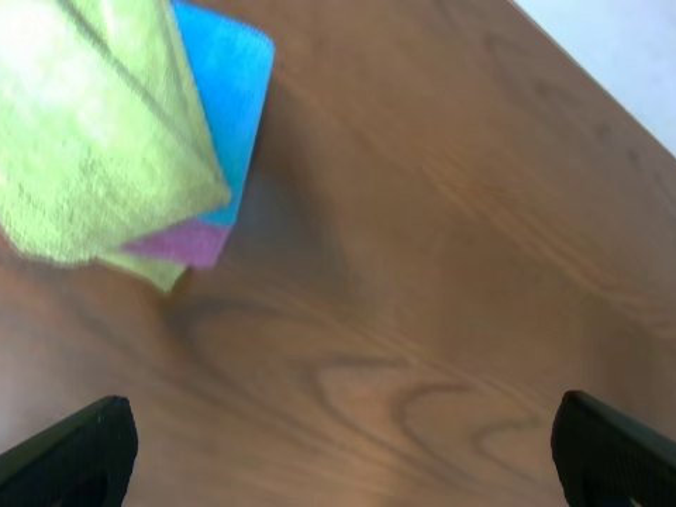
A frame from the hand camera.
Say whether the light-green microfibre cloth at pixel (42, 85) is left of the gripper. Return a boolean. true
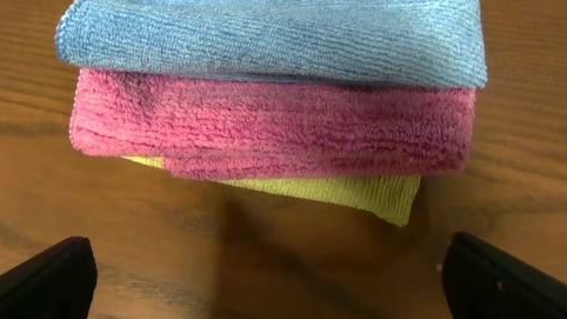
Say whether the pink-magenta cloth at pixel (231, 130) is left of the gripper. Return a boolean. true
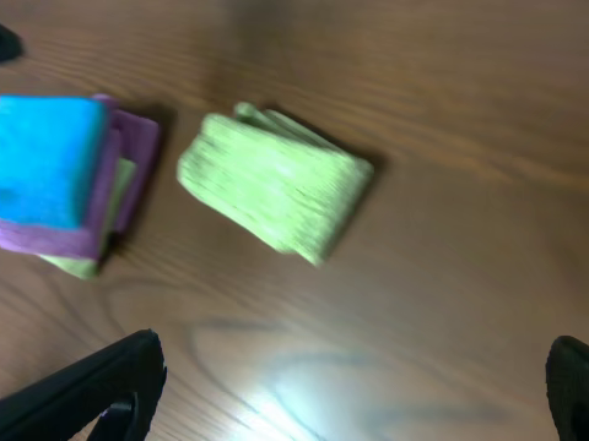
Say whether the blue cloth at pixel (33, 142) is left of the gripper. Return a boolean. true
